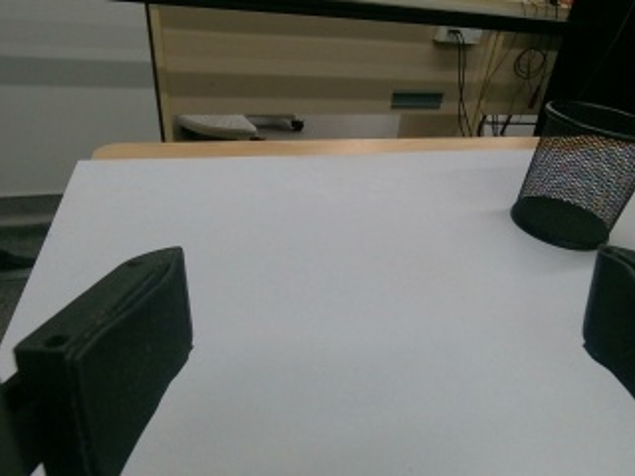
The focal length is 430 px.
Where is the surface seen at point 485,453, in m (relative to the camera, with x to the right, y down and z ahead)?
(0.075, 0.096, 0.188)

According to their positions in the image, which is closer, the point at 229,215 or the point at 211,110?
the point at 229,215

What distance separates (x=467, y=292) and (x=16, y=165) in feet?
4.80

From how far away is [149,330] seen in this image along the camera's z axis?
0.253 ft

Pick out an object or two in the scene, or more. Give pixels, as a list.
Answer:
- mesh cup [584,173]

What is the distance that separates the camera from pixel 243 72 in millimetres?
1398

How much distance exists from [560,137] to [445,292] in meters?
0.15

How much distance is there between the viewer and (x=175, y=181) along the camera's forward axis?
0.38 m

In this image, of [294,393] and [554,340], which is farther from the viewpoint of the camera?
[554,340]

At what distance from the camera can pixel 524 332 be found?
255 mm

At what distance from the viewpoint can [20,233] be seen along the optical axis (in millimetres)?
1359

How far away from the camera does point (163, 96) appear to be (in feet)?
4.44

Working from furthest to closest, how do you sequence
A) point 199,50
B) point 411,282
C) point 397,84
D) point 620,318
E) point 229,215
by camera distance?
1. point 397,84
2. point 199,50
3. point 229,215
4. point 411,282
5. point 620,318

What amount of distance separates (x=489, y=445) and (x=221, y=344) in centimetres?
14.1

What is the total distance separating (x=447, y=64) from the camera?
1556 mm

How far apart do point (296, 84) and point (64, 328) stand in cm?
150.2

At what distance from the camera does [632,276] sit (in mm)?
79

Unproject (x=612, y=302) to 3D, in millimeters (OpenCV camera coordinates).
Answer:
(60, 13, 83)
